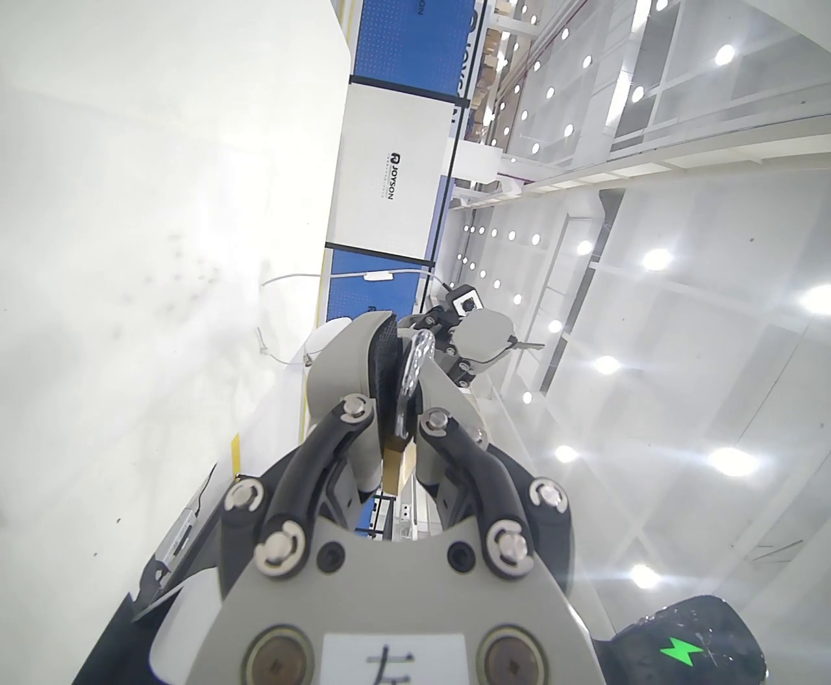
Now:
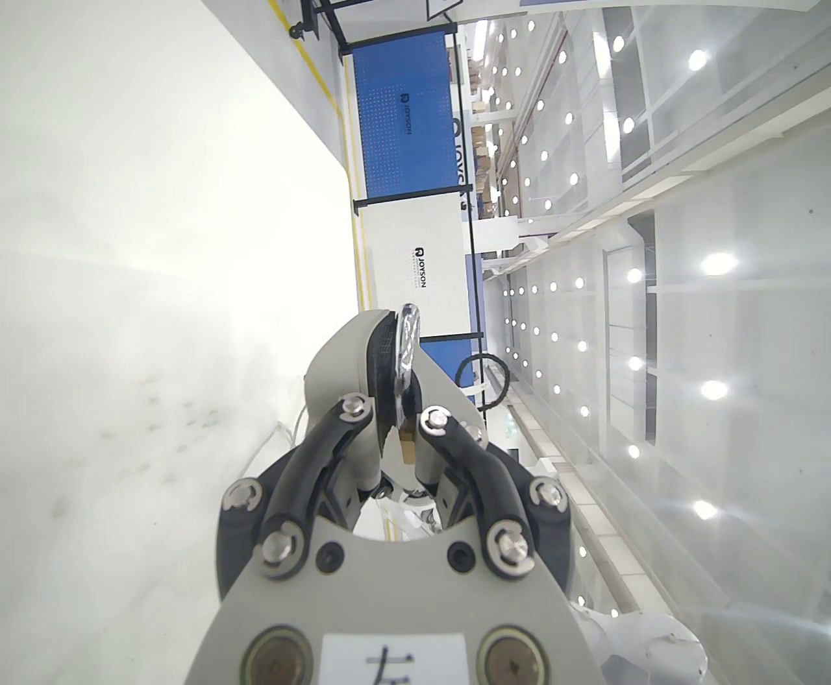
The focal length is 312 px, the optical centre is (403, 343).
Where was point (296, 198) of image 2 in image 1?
[296, 78]
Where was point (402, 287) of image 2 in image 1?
[368, 193]
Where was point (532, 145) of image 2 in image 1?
[542, 76]
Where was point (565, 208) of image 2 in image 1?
[549, 158]
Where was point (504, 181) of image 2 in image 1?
[502, 105]
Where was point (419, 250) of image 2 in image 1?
[396, 157]
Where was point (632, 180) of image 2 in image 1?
[619, 152]
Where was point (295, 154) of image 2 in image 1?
[306, 27]
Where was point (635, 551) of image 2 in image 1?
hidden
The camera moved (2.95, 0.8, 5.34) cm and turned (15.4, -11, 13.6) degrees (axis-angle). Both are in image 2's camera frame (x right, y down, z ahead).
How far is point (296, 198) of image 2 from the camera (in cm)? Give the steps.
Match in image 1: (296, 78)
Lens distortion: too large to triangulate
Depth by eye ≈ 41.0 cm
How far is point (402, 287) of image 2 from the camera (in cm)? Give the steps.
Match in image 1: (368, 193)
Lens distortion: small
With the camera's turn undone = (368, 193) rotated by (-15.4, 11, -13.6) degrees = (407, 291)
Shift in x = 407 - 402 = 5 px, too small to triangulate
Depth by eye ≈ 268.7 cm
